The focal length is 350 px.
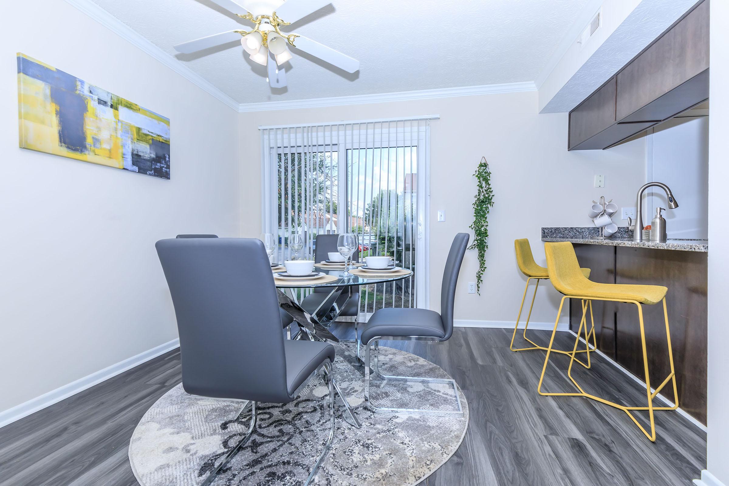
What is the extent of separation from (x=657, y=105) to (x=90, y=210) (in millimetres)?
3737

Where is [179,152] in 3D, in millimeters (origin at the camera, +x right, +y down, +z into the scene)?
(-1632, -803, 3066)

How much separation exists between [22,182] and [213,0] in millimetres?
1418

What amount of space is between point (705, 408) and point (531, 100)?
2870mm

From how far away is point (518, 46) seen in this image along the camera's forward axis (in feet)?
9.13

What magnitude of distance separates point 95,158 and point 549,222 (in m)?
3.81

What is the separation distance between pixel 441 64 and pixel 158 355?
3424 millimetres

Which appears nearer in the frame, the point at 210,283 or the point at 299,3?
the point at 210,283

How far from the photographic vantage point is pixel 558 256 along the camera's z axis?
81.1 inches

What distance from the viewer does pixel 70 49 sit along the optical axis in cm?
213

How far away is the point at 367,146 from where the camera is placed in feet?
12.4

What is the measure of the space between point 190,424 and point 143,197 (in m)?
1.76

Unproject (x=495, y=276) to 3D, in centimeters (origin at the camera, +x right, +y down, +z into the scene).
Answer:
(135, 35, 357)

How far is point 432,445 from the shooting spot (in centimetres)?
155

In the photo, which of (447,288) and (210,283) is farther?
(447,288)

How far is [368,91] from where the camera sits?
3.65 meters

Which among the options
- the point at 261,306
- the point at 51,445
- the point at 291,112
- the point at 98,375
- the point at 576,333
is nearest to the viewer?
the point at 261,306

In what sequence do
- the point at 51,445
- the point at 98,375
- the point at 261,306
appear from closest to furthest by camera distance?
the point at 261,306
the point at 51,445
the point at 98,375

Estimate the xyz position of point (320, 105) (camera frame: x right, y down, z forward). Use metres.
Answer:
(-0.49, -1.54, 3.89)

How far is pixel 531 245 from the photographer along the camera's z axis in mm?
3518

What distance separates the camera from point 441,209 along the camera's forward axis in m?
3.65

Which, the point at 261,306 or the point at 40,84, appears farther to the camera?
the point at 40,84

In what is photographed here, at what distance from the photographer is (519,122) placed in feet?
11.5
